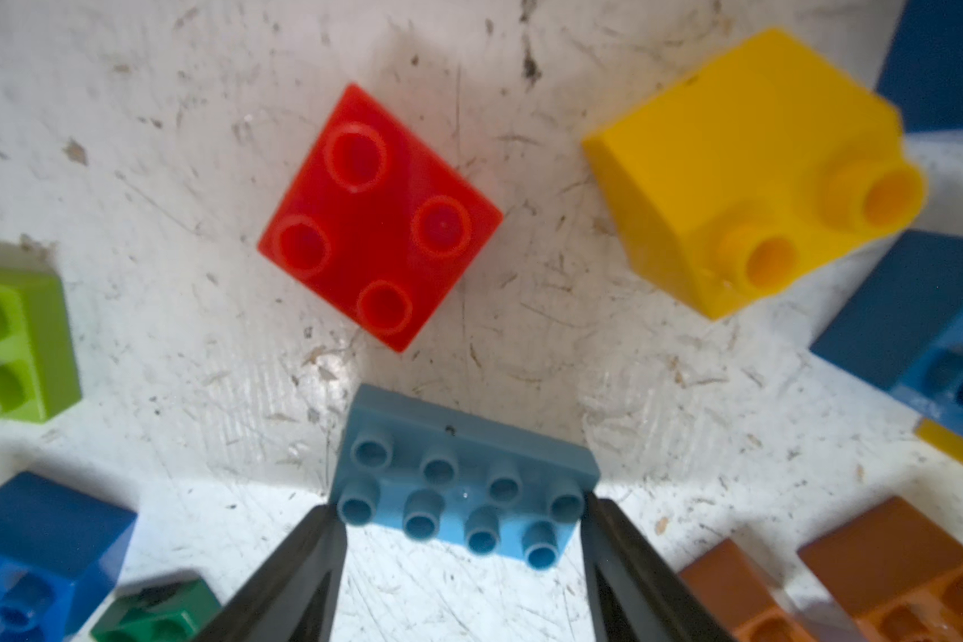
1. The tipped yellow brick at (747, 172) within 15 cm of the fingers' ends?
yep
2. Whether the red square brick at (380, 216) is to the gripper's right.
nope
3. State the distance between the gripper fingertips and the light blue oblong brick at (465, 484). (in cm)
1.2
